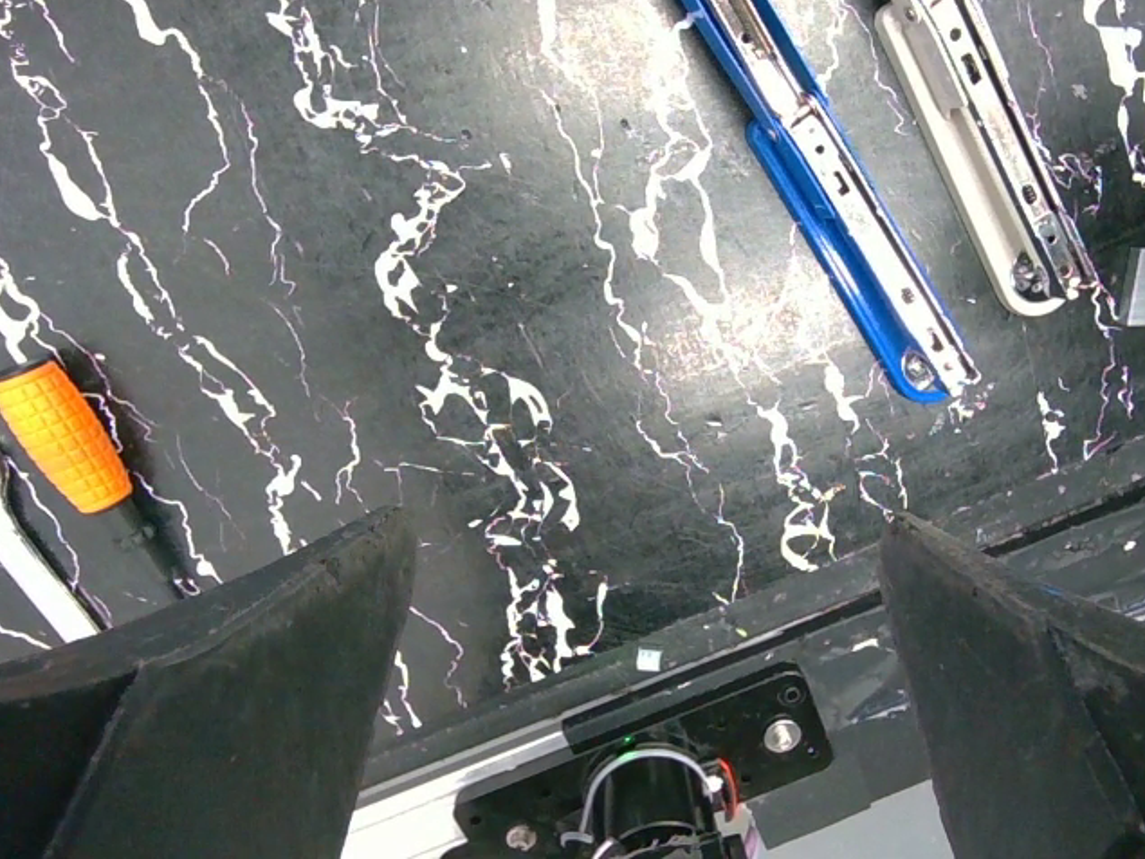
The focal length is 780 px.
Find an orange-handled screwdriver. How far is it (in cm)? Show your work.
Position in the image: (36, 397)
Endpoints: (13, 368), (155, 562)
Size in the image = √((155 − 13)² + (562 − 368)²) = 240 px
Real size ≈ 9.7 cm
Distance from the camera = focal length × real size / size in the image = 780 × 9.7 / 240 = 31.5 cm
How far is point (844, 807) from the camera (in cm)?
44.3
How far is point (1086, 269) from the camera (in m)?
0.356
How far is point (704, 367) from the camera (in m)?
0.355
